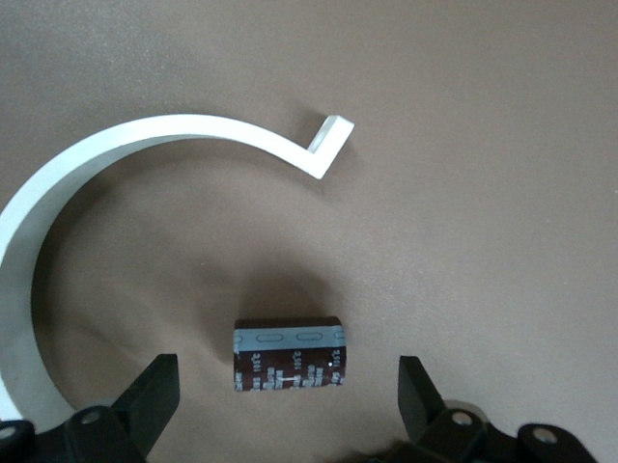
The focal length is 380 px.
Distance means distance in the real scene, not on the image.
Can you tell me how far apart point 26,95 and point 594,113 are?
24.8cm

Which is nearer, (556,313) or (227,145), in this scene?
(227,145)

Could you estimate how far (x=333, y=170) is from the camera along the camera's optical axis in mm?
163

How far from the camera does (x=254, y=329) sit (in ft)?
0.479

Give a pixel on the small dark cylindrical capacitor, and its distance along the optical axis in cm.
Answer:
(288, 354), 14.3 cm

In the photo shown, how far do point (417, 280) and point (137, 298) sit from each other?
125mm

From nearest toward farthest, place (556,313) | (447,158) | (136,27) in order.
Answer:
(136,27) < (447,158) < (556,313)

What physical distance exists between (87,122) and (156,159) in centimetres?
2.9

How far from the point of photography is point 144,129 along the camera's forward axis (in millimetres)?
124

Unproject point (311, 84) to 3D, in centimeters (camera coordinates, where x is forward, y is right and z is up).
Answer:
(15.7, 0.0, 6.4)

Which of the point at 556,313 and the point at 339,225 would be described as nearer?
the point at 339,225

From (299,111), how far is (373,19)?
50 millimetres

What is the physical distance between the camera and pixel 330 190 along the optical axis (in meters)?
0.164

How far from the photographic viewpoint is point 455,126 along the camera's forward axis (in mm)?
170

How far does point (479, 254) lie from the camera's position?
0.593 ft

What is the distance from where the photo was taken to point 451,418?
0.106 metres

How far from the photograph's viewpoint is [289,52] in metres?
0.153

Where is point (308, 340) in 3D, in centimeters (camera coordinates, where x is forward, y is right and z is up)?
(14.6, -0.1, -4.1)
